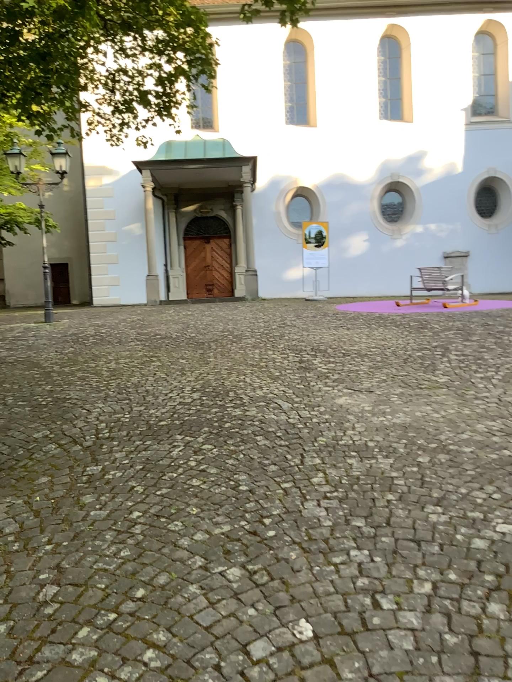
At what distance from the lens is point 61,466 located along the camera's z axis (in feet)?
12.0

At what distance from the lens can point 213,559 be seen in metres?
2.33

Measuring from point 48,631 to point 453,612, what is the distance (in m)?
1.38

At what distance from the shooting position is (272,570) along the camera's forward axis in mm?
2223

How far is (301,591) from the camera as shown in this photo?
206cm

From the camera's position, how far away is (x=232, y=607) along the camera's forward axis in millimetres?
1990

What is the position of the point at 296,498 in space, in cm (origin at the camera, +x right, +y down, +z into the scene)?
(21, 85, 290)

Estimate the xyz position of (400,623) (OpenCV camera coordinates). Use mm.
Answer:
(475, 950, 1852)

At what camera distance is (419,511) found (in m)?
2.66

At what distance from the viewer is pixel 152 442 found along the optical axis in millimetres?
3998

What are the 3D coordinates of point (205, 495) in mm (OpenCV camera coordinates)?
(-263, 859, 2996)

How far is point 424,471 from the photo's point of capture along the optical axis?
3154 mm

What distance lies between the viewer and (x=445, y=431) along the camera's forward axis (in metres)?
3.85

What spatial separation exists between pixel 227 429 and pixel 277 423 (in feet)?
1.29

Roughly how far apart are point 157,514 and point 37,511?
2.25 feet

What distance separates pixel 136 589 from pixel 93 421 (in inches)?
104

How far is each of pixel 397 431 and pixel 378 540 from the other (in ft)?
5.25

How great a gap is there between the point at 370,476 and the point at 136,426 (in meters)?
2.03
